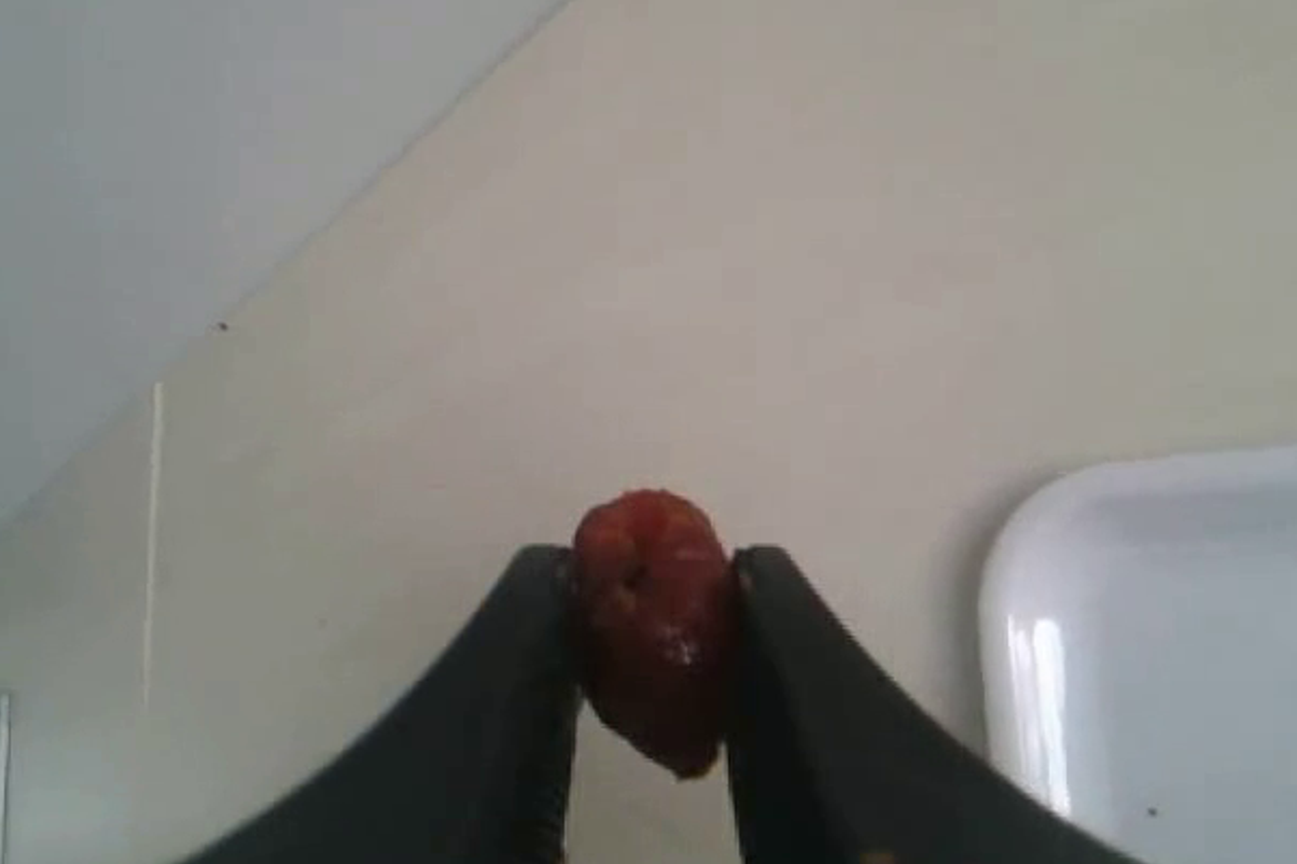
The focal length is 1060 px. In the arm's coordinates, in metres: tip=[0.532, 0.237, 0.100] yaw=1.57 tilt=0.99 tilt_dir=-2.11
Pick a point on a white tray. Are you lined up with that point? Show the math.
White tray: pixel (1162, 597)
Spot straight below the gripper: (1163, 547)
Gap right in the picture ≈ 0.000 m
Gap up in the picture ≈ -0.010 m
Picture right, in the arm's axes = (cos(yaw), sin(yaw)) = (cos(1.57), sin(1.57)) = (0.001, 1.000)
Picture up, in the arm's axes = (-sin(yaw), cos(yaw)) = (-1.000, 0.001)
Move = gap right × picture right + gap up × picture up = 0.000 × (0.001, 1.000) + (-0.010) × (-1.000, 0.001) = (0.010, 0.000) m
Target = tip + move = (0.532, 0.237) + (0.010, 0.000) = (0.542, 0.237) m
Distance to move = √(0.010² + 0.000²) = 0.010 m
Lined up (within 0.02 m)? 0.010 < 0.02, so yes
